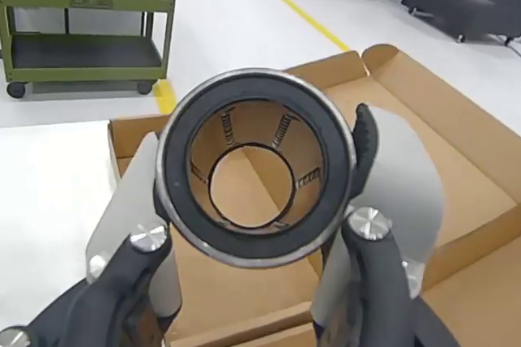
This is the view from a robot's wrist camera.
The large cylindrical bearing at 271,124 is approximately 1.9 inches in width.
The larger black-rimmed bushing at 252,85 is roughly 1.9 inches across.
